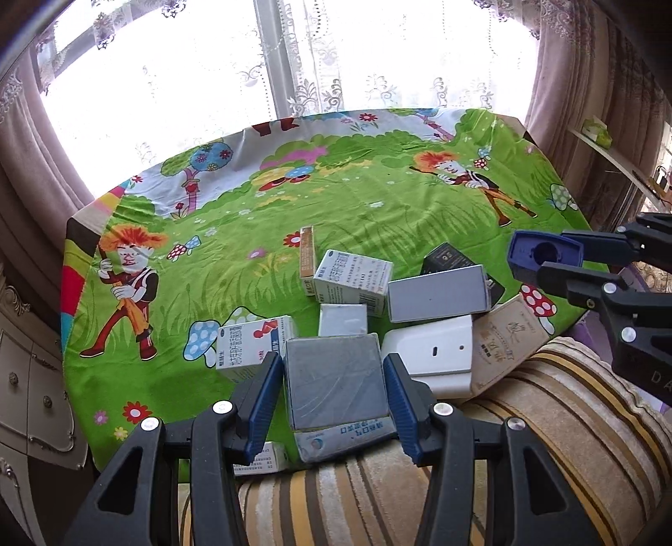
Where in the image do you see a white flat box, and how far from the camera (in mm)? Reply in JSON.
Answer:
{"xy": [432, 353], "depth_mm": 174}

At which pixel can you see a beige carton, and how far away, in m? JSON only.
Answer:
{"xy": [508, 340], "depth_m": 0.168}

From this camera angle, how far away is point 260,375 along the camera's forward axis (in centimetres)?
9.4

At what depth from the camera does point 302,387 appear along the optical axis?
0.102 metres

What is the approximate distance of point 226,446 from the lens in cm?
6.1

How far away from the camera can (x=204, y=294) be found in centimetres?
29.2

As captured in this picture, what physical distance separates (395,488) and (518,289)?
0.846 ft

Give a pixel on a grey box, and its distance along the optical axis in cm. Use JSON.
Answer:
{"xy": [336, 387], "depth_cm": 10.4}

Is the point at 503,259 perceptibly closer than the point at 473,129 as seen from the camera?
Yes

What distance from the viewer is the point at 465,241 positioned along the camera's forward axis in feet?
1.000

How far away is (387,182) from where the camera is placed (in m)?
0.402

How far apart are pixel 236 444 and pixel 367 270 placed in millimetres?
196

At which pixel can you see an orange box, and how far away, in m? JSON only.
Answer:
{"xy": [306, 256], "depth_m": 0.269}

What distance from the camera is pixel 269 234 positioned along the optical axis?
348 millimetres

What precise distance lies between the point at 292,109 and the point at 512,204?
56.1 cm

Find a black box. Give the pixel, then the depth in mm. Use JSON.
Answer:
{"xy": [449, 256], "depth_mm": 239}

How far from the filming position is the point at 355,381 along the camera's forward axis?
10.6 cm

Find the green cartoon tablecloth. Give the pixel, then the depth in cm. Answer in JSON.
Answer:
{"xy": [378, 201], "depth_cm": 37.0}

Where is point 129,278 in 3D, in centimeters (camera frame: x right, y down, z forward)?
(-30.9, -1.9, 30.9)

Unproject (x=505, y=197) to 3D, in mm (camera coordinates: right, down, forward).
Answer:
(311, -167, 365)

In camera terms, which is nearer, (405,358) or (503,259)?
(405,358)

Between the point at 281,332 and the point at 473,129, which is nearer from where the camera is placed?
the point at 281,332

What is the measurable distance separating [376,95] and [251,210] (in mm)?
501
